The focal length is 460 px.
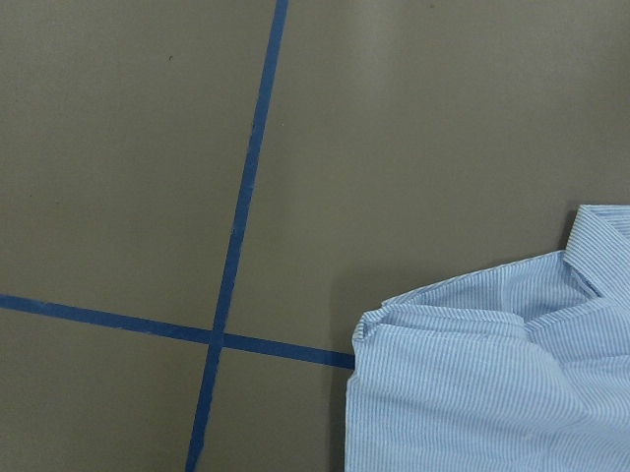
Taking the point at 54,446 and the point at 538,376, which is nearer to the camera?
the point at 538,376

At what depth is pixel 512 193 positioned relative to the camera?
337 mm

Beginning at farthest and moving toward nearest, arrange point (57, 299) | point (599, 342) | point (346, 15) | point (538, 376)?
point (346, 15) → point (57, 299) → point (599, 342) → point (538, 376)

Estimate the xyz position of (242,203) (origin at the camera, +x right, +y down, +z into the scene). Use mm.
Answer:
(-55, -27, 343)

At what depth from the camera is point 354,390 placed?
30.3cm

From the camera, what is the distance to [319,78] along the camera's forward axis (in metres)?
0.359

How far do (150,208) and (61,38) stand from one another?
0.166m

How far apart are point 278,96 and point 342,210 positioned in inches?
4.10

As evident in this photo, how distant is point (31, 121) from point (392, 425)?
13.99 inches

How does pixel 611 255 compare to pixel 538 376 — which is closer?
pixel 538 376

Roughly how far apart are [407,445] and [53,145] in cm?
34.3

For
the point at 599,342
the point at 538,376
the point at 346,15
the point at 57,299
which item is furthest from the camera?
the point at 346,15

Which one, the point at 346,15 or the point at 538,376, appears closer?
the point at 538,376

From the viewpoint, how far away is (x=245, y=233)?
0.339 meters

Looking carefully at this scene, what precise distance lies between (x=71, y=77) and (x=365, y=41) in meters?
0.237

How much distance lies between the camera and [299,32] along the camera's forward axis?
366 millimetres

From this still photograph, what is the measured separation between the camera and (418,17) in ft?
1.194

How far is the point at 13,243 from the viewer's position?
1.133 feet

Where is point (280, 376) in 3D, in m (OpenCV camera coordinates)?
(-0.025, 0.097, 0.323)

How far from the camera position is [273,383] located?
1.058 feet

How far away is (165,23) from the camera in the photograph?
37.1cm

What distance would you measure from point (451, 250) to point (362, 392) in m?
0.119

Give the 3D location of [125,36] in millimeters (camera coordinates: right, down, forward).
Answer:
(-154, -164, 371)
